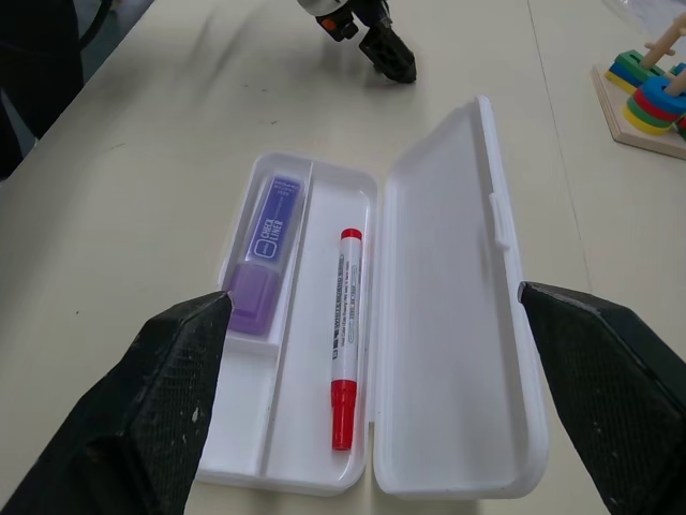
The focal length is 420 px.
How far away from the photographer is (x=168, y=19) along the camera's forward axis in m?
0.354

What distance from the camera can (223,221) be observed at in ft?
0.851

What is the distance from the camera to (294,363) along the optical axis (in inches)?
8.73

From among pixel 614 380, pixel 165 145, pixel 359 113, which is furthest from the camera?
pixel 359 113

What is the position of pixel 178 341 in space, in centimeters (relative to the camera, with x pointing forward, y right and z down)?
(7.2, -2.7, 1.4)

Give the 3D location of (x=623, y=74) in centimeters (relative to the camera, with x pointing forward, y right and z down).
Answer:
(44.9, 30.9, -19.7)

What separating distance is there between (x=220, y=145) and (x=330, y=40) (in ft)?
0.573

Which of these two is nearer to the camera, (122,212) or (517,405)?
(517,405)

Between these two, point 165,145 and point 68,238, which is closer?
point 68,238

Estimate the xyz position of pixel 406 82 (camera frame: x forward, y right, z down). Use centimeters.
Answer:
(37.6, 6.2, -15.7)

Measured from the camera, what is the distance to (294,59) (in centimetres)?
36.2

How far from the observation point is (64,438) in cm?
5.6

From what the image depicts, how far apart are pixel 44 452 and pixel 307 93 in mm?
328

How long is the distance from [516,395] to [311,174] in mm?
198

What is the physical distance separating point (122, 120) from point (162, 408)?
0.911 feet

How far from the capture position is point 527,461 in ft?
0.417

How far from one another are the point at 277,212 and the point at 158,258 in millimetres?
73

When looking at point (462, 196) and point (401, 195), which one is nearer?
point (462, 196)

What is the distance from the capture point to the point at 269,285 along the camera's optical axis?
0.228 meters

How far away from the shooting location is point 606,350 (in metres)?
0.069

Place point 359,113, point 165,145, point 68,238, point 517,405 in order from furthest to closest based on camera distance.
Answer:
point 359,113, point 165,145, point 68,238, point 517,405

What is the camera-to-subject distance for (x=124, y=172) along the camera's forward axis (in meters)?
0.264

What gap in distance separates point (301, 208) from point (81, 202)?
130 millimetres
